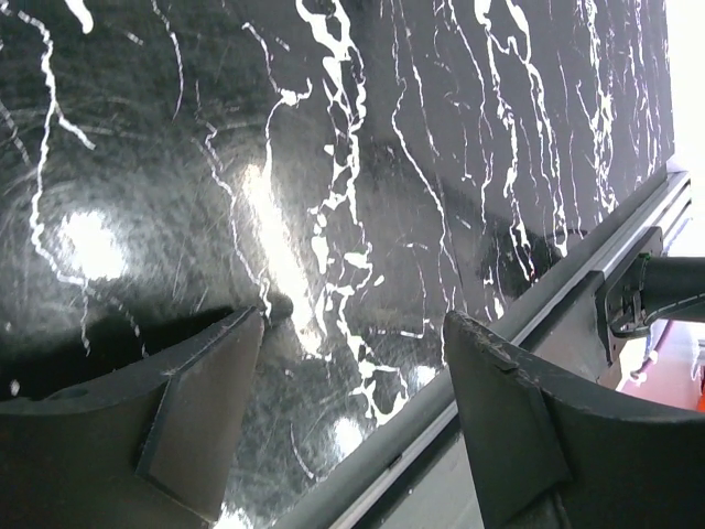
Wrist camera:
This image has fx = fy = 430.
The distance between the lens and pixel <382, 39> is 19.5 cm.
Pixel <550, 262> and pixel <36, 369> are 30.9 cm apart.
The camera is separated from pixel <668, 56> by 52.7 cm.
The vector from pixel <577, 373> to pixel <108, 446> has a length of 36.1 cm.
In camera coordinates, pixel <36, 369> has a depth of 11.2 cm.
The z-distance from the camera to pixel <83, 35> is 11.7 cm.
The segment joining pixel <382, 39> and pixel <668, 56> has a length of 52.6 cm.
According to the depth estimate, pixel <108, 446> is 6.4 cm from the camera.
